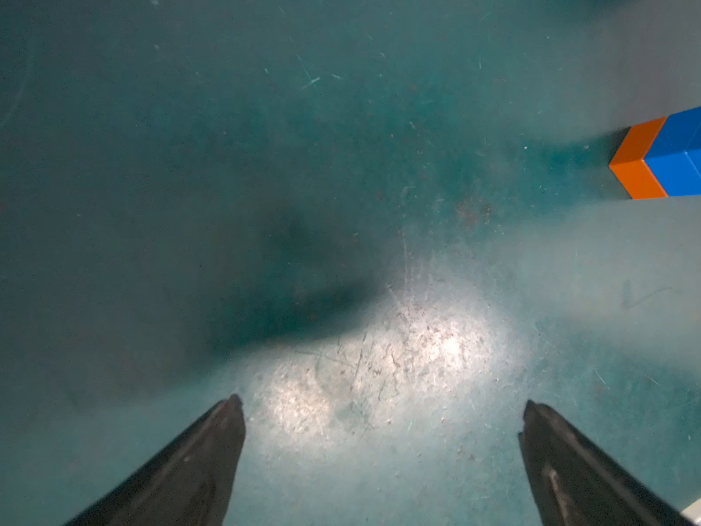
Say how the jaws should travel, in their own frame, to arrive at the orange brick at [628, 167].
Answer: right 14.1 centimetres, then up 5.4 centimetres, then forward 11.0 centimetres
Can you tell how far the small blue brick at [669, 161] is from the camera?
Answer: 15.0 centimetres
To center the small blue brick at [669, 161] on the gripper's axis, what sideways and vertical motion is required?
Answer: right 14.6 centimetres, then up 6.1 centimetres
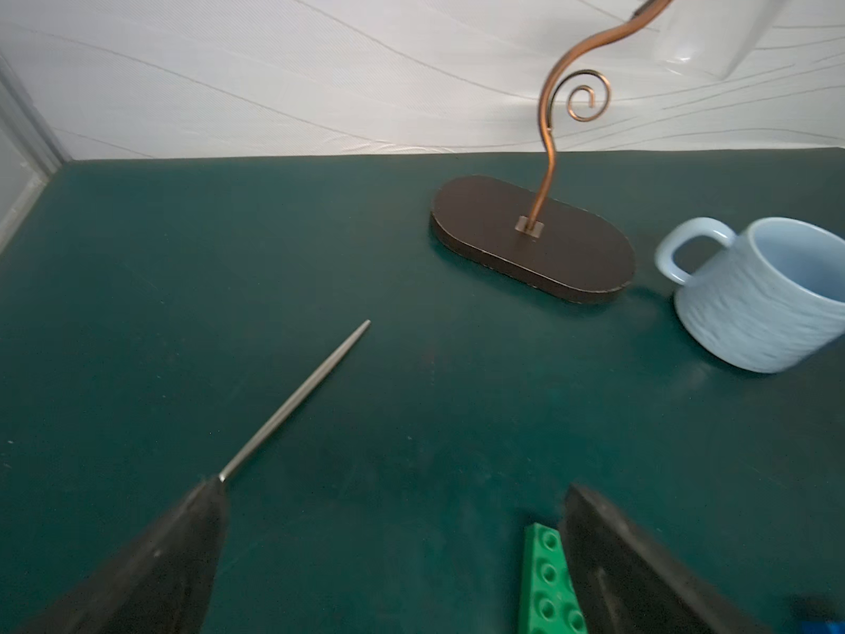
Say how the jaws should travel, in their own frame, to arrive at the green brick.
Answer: right 8.9 centimetres, then down 14.9 centimetres, then forward 4.7 centimetres
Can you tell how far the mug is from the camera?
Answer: 26.4 centimetres
